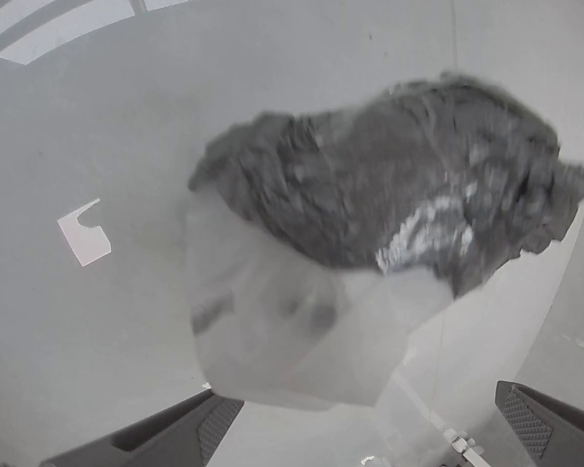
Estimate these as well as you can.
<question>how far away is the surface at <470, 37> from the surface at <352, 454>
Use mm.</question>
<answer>It comes to 458 mm.</answer>
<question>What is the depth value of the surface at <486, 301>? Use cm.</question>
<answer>Roughly 25.6 cm from the viewpoint.</answer>
